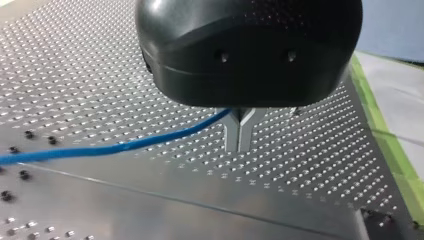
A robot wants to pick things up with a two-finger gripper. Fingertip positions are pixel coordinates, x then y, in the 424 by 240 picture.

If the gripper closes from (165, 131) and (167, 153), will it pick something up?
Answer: Yes

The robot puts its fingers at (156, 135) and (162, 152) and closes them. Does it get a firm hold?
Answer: Yes

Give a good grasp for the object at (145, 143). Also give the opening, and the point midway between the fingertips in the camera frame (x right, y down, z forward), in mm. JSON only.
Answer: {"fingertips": [[153, 135], [165, 152]], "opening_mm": 36, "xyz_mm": [-78, 20, 423]}

